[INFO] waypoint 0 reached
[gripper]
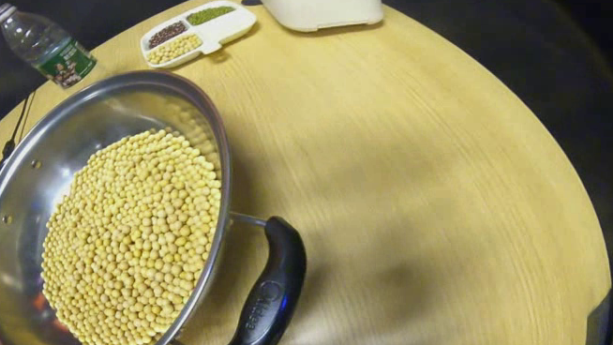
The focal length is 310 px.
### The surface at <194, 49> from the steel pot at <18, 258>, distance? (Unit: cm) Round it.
31 cm

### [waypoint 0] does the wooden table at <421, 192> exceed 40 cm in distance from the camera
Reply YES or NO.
NO

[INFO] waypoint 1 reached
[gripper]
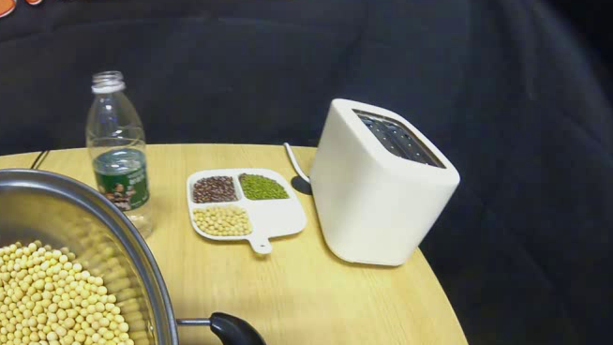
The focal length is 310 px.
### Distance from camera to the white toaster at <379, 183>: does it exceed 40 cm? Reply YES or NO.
NO

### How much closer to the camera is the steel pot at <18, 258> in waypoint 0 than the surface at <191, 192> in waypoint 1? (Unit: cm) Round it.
23 cm

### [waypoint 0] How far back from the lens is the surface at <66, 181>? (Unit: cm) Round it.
22 cm

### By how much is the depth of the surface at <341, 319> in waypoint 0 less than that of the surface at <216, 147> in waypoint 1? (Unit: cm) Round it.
42 cm

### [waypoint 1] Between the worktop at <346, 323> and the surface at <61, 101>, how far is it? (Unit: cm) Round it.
63 cm

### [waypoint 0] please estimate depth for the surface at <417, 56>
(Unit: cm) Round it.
26 cm

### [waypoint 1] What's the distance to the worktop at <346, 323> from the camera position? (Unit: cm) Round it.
27 cm

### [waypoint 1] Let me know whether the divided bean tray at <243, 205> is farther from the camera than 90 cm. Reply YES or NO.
NO

